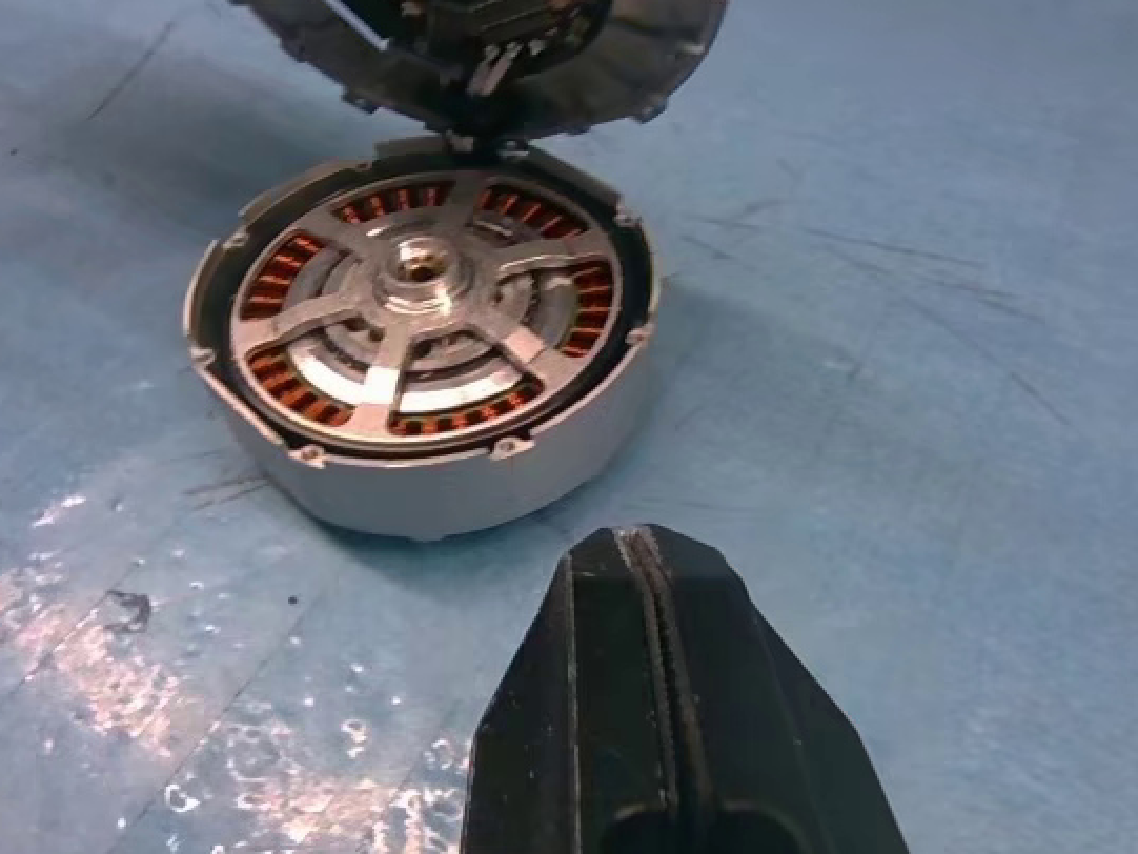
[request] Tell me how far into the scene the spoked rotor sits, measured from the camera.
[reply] 16.9 cm
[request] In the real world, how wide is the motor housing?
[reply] 9.1 cm
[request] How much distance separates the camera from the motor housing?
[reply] 14.9 cm
